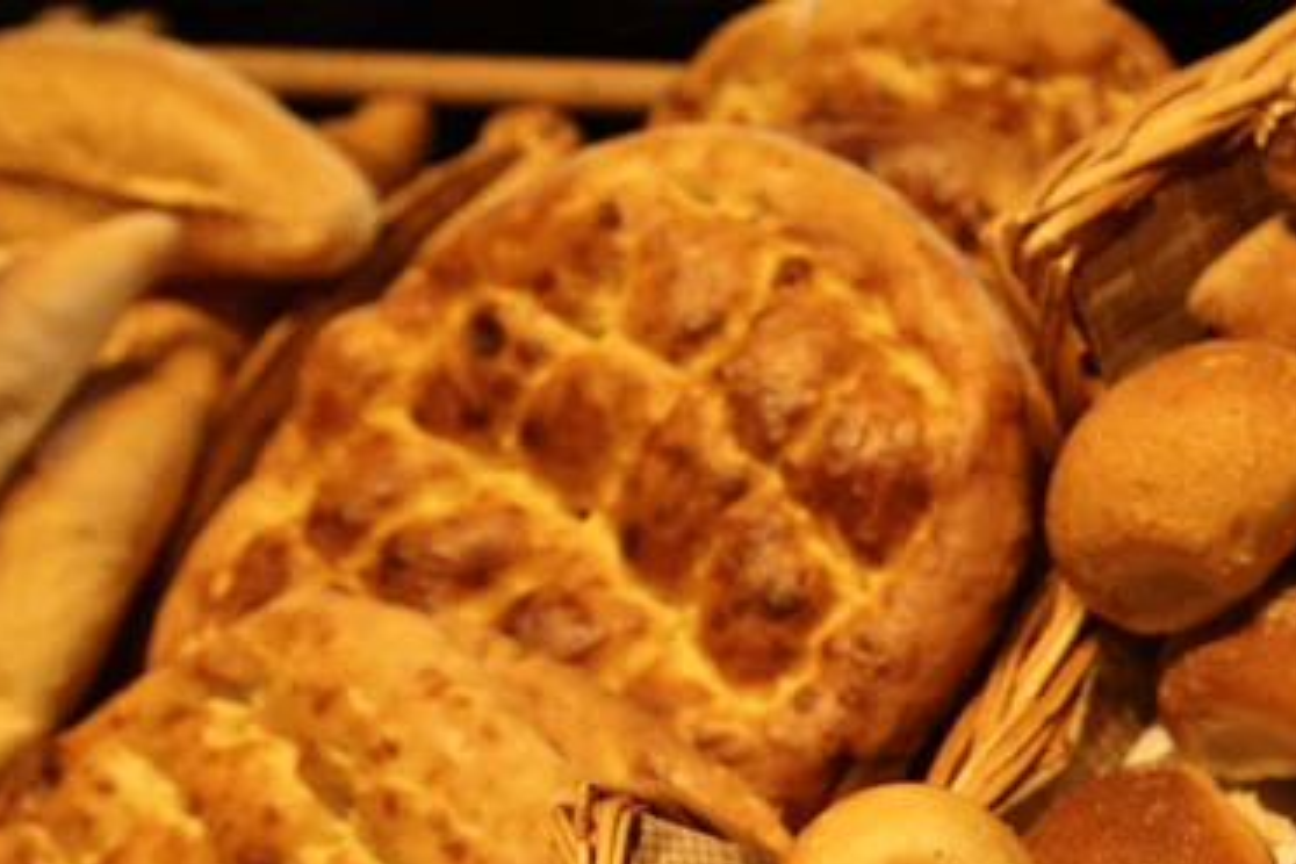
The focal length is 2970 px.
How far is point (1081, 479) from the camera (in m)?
0.87
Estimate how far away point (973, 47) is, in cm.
111.9
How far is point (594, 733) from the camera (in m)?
0.89
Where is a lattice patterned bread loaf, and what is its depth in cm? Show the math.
Pixel: (670, 454)
Edges: (280, 433), (1026, 475)
Apparent size = sqrt((1026 - 280)^2 + (475 - 433)^2) = 747 px
True size ≈ 24.5 cm
Depth = focal length * true size / apparent size = 2970 * 24.5 / 747 = 97.4 cm
